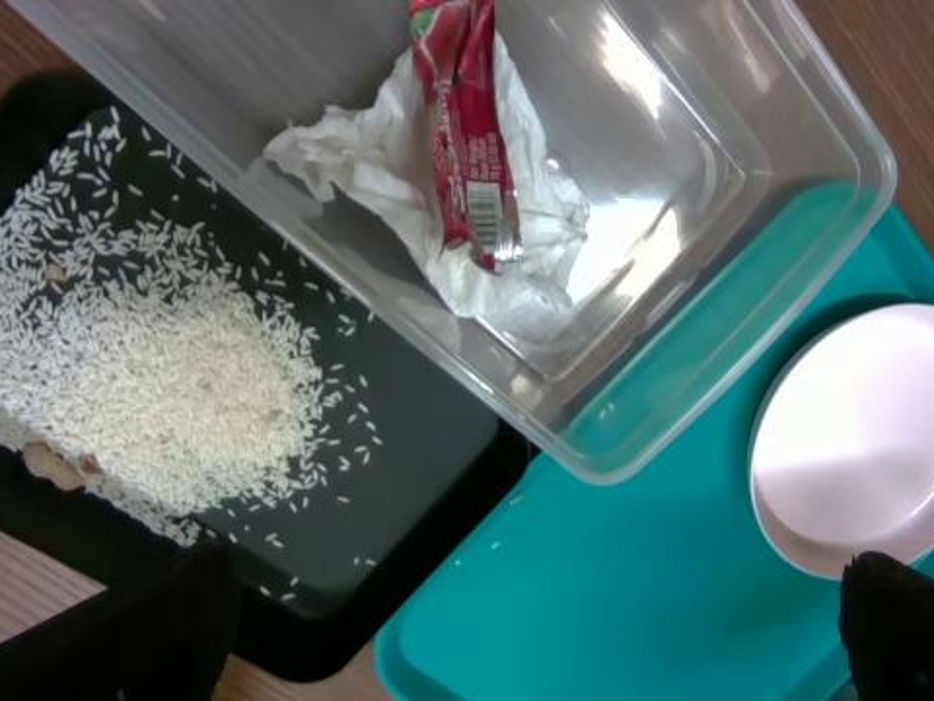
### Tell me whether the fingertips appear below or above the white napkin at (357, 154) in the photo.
The fingertips appear below the white napkin at (357, 154) in the photo.

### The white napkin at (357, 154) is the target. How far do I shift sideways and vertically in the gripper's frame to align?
Aligning the claw with the white napkin at (357, 154) in the gripper's own frame takes 7.8 cm to the left and 3.1 cm up.

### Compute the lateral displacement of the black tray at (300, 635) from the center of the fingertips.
The left/right gap between the gripper fingers and the black tray measures 13.9 cm to the left.

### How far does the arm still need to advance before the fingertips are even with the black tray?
Depth-wise, along the approach, the black tray lies in front of the fingers by 18.0 cm.

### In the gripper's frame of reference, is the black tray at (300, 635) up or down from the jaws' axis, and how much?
For the arm to point straight at the black tray at (300, 635), its up/down shift in the tool frame is 23.0 cm down.

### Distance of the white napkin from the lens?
The photo places the white napkin at a depth of 26.4 cm.

